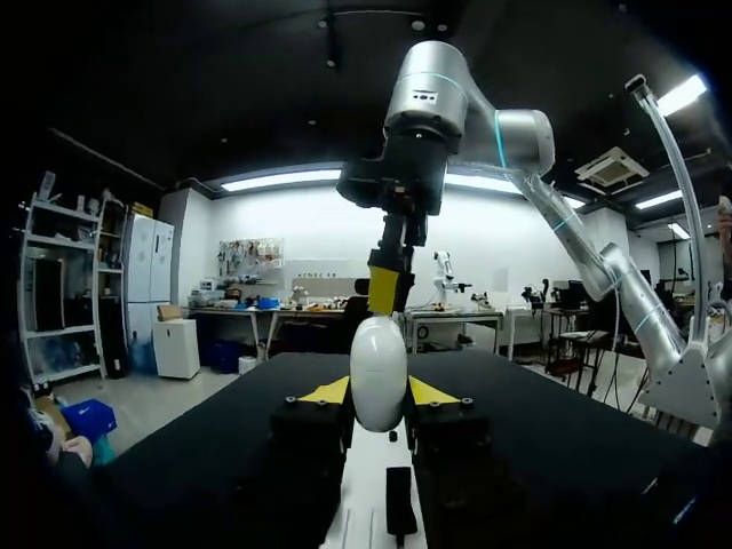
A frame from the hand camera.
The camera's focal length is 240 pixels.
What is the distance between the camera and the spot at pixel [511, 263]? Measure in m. ~3.227 metres
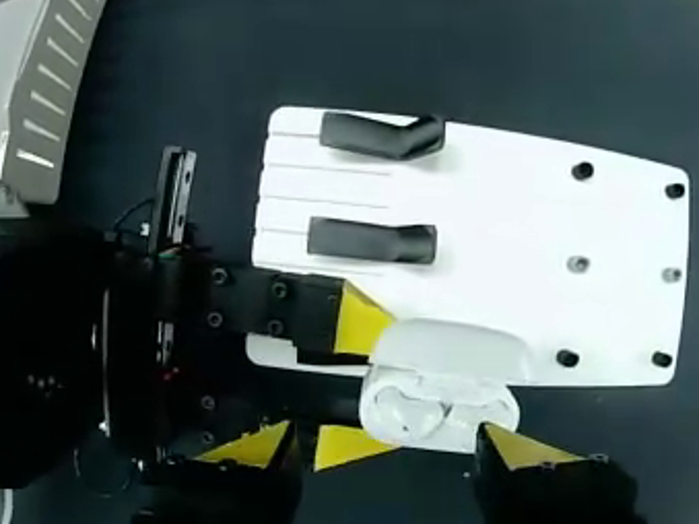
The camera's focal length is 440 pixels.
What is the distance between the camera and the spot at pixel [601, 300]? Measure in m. ~0.248 metres
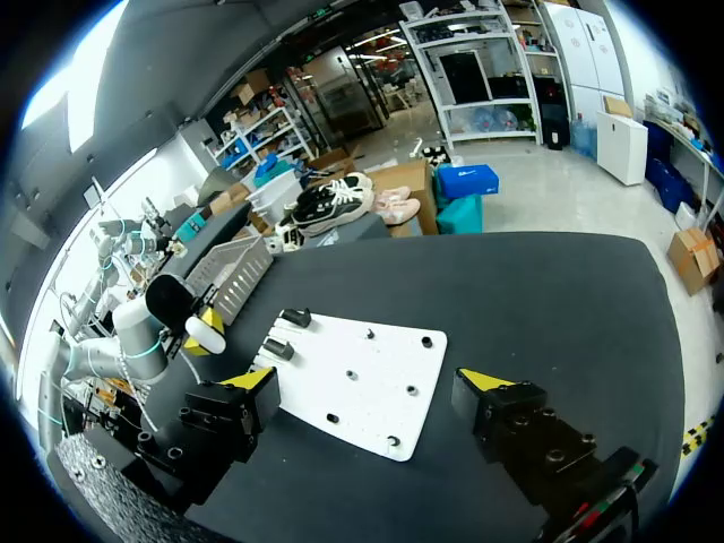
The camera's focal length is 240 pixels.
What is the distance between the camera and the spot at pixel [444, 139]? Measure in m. ~2.735 metres
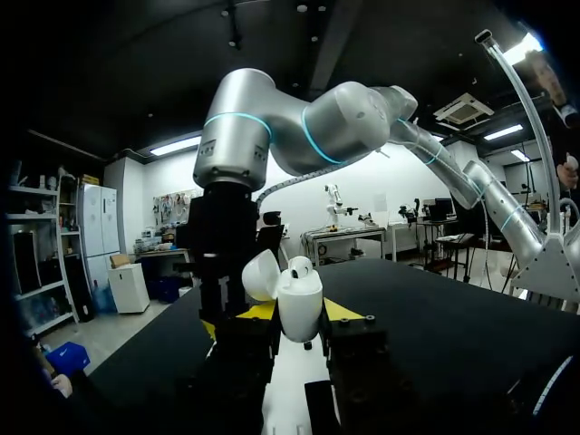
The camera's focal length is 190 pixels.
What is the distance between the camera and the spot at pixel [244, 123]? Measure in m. ~0.191 metres
